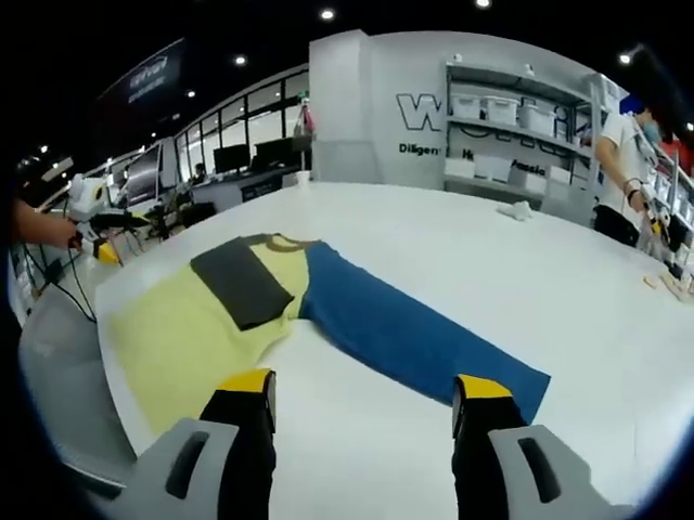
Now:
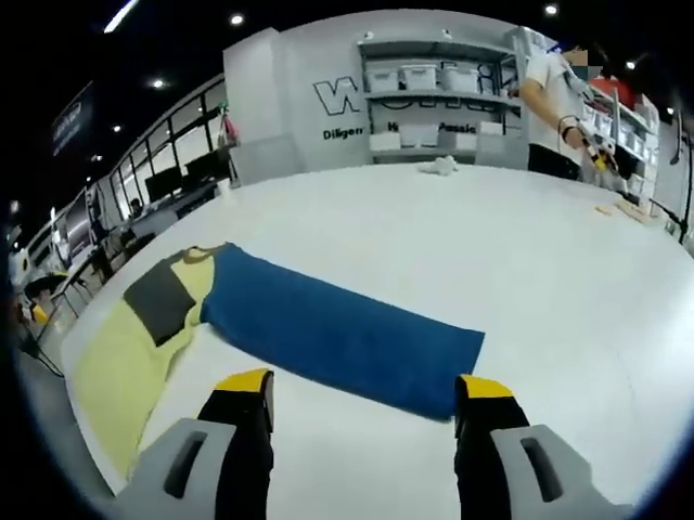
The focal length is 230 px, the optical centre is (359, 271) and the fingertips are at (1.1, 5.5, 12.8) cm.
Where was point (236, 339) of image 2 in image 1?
[348, 345]
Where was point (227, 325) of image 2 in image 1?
[335, 328]
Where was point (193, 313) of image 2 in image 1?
[292, 307]
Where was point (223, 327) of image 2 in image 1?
[331, 330]
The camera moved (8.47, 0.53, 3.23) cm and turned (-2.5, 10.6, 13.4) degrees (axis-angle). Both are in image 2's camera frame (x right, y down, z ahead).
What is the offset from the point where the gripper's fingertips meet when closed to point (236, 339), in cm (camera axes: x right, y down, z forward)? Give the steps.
Match in image 1: (348, 345)
Lens distortion: too large to triangulate
Depth ≈ 20.5 cm
Right of the camera ≈ -12.7 cm
Down from the camera ≈ 7.0 cm
Offset = (right, down, depth) − fingertips = (-12.7, 7.0, 20.5) − (1.1, 5.5, 12.8) = (-13.8, 1.5, 7.7) cm
Is that point where the fingertips would close? no
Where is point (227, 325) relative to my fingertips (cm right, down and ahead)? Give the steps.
Match in image 1: (335, 328)
Lens distortion: too large to triangulate
Depth ≈ 22.0 cm
Right of the camera ≈ -14.8 cm
Down from the camera ≈ 6.0 cm
Offset = (right, down, depth) − fingertips = (-14.8, 6.0, 22.0) − (1.1, 5.5, 12.8) = (-15.9, 0.5, 9.2) cm
Is that point where the fingertips would close? no
